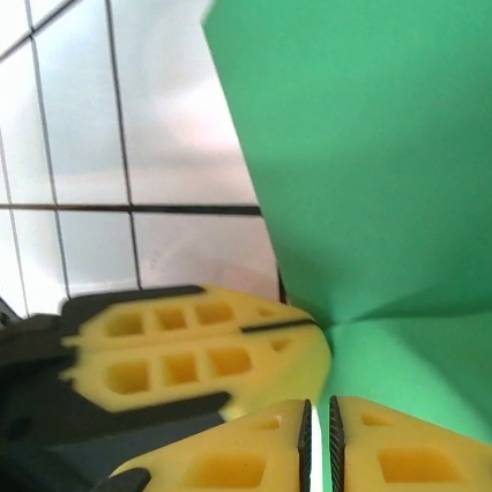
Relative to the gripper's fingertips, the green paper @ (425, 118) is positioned 24 mm to the right, 53 mm up and 39 mm forward.
